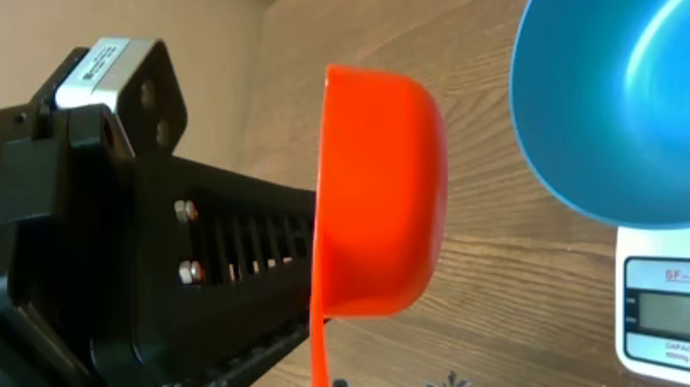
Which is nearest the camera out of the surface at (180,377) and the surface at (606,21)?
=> surface at (180,377)
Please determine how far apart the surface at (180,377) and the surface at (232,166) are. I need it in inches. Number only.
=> 32.3
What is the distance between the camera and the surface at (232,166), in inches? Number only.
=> 36.8
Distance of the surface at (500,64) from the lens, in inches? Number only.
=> 17.9
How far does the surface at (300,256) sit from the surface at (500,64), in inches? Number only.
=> 13.8
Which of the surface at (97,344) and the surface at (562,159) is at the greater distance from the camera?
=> surface at (562,159)
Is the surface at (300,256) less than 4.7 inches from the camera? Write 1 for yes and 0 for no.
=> 0
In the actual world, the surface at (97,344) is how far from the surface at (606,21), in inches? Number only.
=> 11.3
